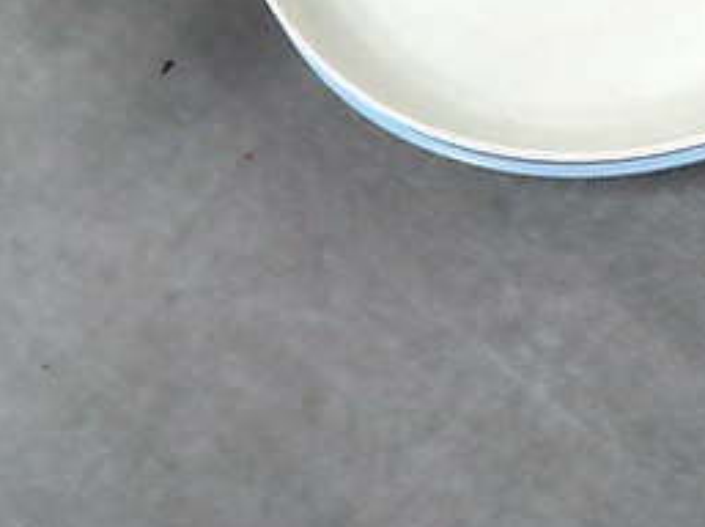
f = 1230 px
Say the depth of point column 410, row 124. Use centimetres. About 32.5 cm
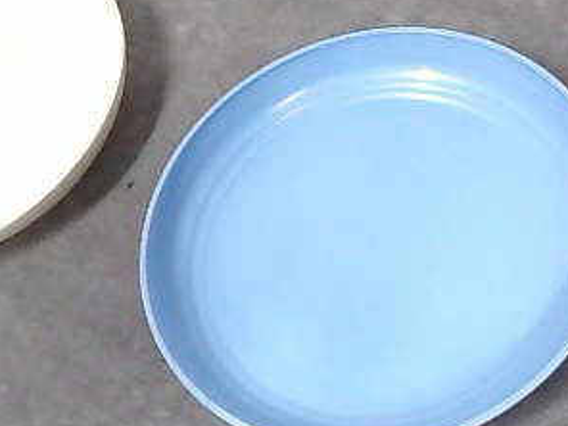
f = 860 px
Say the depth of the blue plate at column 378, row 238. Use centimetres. About 37.8 cm
